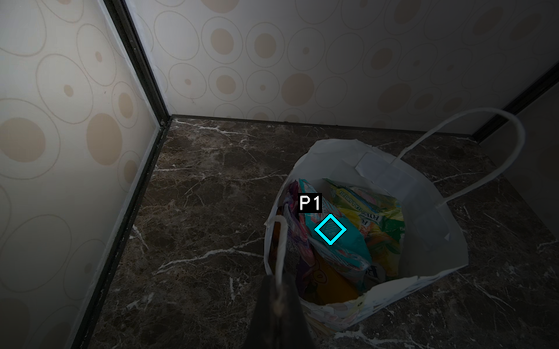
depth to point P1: 23.8 cm.
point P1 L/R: Right.
